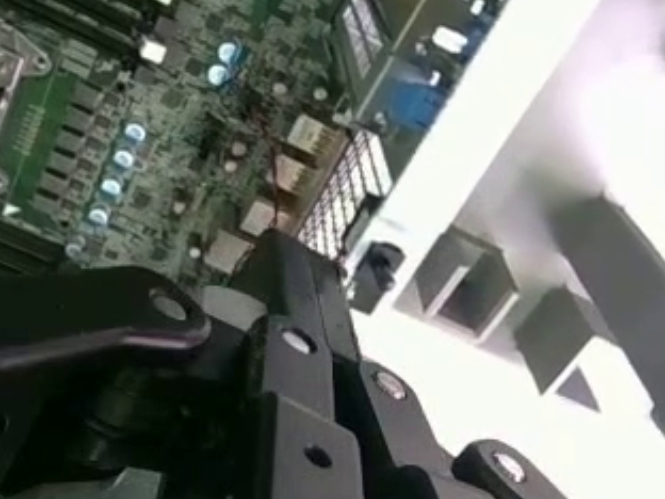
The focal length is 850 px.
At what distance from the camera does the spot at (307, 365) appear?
around 115 mm
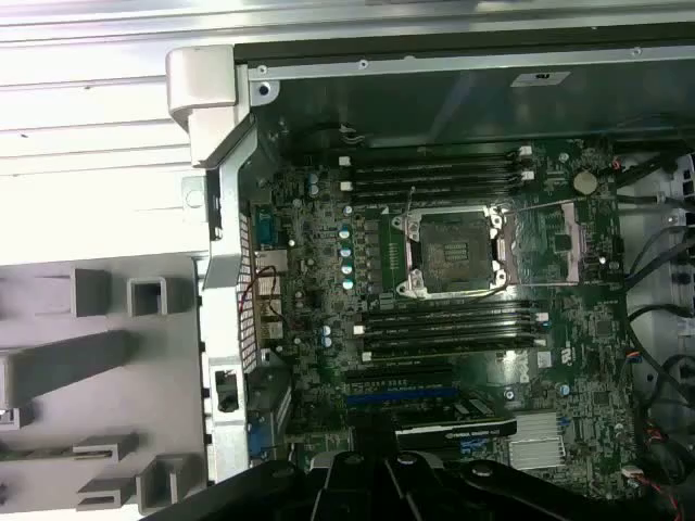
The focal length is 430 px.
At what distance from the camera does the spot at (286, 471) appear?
around 107 mm
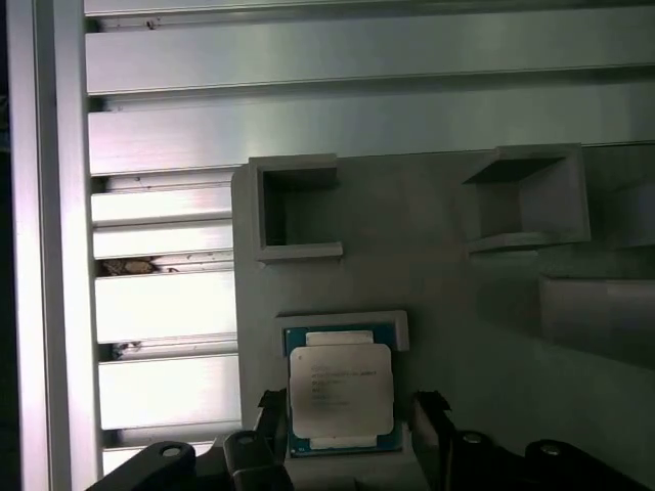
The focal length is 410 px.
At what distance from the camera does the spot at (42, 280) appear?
around 187 mm
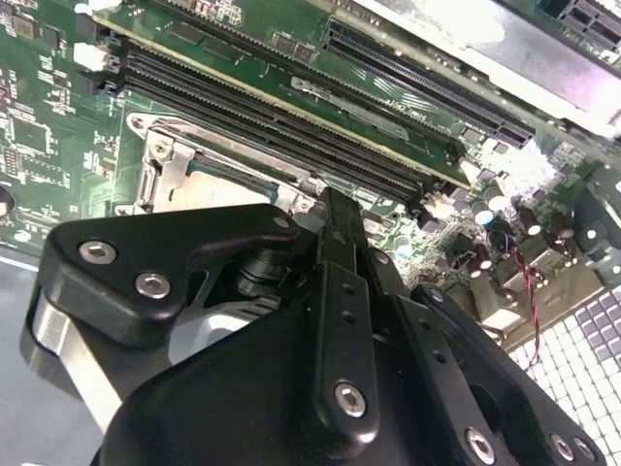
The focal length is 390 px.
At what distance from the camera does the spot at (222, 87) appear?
around 152 mm
